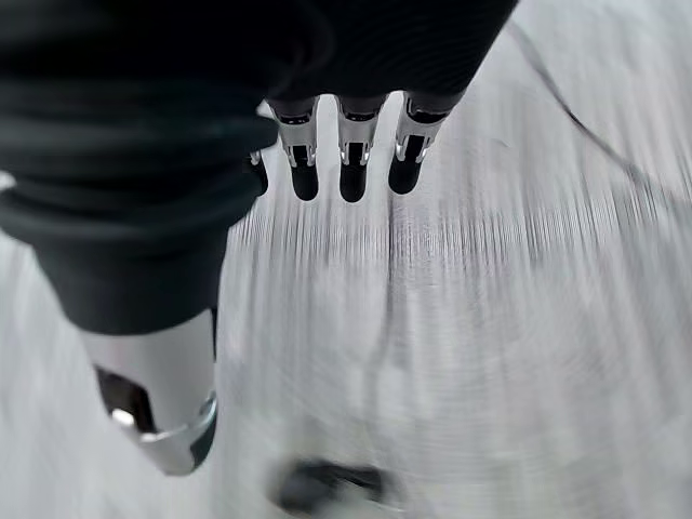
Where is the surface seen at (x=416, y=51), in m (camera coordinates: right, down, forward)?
(0.020, -0.052, 0.079)

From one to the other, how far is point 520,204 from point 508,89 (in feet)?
0.77

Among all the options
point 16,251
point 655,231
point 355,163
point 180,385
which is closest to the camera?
point 180,385

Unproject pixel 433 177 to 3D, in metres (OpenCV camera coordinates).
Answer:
(0.188, -0.179, 0.623)

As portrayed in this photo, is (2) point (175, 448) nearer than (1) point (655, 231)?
Yes

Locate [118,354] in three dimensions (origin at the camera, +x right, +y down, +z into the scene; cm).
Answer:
(-4.1, 1.5, 6.6)

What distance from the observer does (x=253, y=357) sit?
0.57m

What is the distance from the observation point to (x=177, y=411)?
0.08 metres

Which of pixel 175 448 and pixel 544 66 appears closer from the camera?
pixel 175 448

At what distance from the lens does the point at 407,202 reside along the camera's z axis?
61.7 cm

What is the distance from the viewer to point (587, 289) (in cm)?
56.6

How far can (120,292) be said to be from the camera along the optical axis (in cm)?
6.1

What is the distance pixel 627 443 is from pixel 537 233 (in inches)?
13.77

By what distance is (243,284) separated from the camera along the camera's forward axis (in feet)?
1.97

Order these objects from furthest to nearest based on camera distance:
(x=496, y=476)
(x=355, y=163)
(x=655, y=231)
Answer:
(x=655, y=231) → (x=496, y=476) → (x=355, y=163)

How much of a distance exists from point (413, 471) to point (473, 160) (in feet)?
1.76

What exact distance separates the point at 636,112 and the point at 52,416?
116.5 cm

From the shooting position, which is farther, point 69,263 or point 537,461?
point 537,461

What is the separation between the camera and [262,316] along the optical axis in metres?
0.59

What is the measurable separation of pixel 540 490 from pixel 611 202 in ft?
1.60

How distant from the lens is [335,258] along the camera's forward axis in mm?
603

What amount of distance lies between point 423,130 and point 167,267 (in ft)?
0.40

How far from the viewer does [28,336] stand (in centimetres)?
59.7
